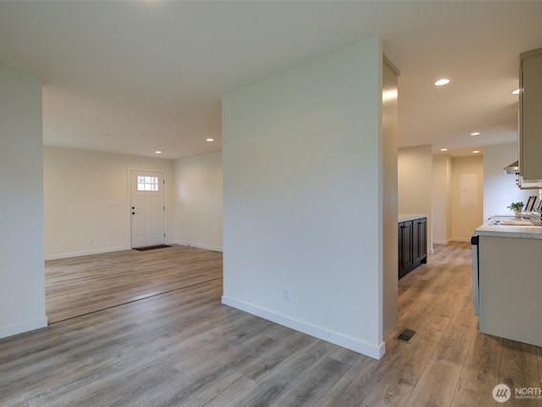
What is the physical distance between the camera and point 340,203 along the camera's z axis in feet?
8.12

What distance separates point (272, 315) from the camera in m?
3.03

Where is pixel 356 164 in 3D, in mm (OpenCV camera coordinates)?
(707, -319, 2356)

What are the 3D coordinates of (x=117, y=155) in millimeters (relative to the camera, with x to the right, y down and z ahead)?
(-3962, -1245, 7445)

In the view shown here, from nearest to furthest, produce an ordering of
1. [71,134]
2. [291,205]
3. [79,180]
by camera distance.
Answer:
[291,205], [71,134], [79,180]

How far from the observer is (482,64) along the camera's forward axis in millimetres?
2687

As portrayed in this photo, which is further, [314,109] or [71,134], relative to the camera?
[71,134]

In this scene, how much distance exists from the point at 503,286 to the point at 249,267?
8.08ft

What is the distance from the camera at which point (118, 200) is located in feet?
24.5

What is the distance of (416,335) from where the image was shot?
265cm

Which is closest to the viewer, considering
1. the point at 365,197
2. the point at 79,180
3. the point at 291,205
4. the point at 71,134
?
the point at 365,197

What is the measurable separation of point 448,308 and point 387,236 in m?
1.63

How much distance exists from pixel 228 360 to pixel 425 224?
4677 mm

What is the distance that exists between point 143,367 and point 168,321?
0.84m

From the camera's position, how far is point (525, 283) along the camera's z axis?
2476 mm

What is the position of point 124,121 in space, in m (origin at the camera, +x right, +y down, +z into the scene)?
(-2.32, -1.29, 4.55)

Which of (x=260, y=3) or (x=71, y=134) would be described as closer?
(x=260, y=3)

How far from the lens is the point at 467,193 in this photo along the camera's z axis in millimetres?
8384

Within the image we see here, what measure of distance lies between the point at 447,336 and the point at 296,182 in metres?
2.01

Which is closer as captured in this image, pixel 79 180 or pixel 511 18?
pixel 511 18

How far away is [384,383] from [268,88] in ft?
9.18

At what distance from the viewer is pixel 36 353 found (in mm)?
2439

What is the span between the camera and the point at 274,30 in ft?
7.06
